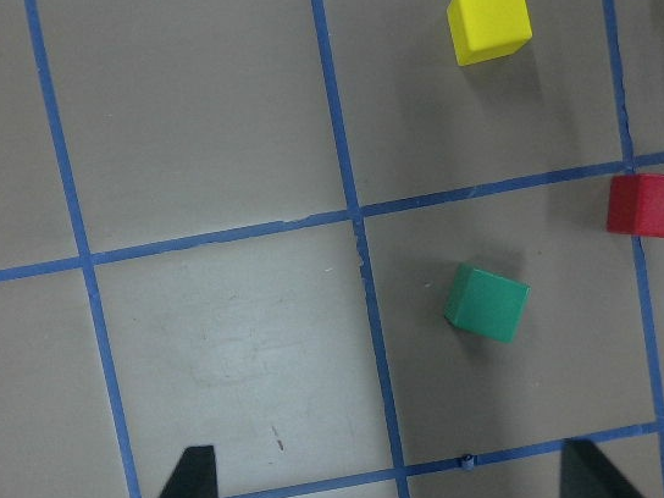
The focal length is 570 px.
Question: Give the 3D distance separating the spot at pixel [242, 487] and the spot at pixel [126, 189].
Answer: 28.4 cm

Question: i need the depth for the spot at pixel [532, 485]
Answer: 50.9 cm

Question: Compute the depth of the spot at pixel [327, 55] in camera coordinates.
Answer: 48.1 cm

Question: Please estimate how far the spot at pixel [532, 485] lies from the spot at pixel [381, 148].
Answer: 33.3 cm

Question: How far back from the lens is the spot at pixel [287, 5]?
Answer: 47.8 cm

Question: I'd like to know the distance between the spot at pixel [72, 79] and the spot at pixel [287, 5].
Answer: 19.3 cm

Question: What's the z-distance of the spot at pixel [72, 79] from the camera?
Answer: 48.4 cm

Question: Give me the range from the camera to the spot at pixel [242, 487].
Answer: 51.1 cm

